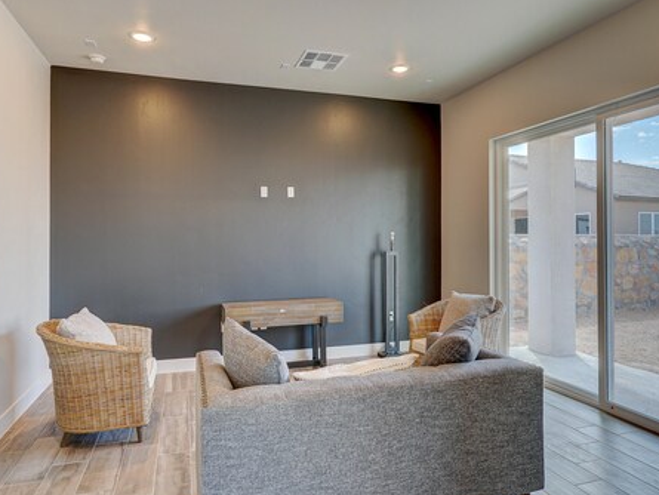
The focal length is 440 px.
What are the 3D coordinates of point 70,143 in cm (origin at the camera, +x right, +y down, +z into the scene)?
(-244, -98, 401)

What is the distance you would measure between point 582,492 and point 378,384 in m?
1.44

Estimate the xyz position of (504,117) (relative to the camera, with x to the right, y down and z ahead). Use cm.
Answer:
(168, -125, 427)

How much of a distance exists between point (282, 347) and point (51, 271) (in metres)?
2.34

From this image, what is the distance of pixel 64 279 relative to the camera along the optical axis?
4016mm

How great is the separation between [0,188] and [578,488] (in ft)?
12.9

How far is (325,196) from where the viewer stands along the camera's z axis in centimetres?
483

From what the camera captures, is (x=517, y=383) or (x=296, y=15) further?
(x=296, y=15)

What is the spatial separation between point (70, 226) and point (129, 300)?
0.88m

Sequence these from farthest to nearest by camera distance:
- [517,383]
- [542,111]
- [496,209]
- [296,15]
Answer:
[496,209] > [542,111] > [296,15] > [517,383]

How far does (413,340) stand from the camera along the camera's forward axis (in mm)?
3843

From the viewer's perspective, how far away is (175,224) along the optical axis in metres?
4.32

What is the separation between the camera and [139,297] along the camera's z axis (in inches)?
166

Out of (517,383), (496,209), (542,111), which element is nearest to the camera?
(517,383)

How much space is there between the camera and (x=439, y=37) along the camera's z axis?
3.51 meters

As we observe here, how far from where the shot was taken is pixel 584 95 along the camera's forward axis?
344 centimetres

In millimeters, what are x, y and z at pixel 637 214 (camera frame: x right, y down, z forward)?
(2227, -245, 3268)

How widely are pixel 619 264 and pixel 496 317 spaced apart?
966 millimetres

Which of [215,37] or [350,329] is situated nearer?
[215,37]

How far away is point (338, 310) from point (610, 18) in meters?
3.22

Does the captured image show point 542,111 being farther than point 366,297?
No

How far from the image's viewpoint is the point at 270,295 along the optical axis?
4.61 meters

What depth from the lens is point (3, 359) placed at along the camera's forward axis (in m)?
2.91
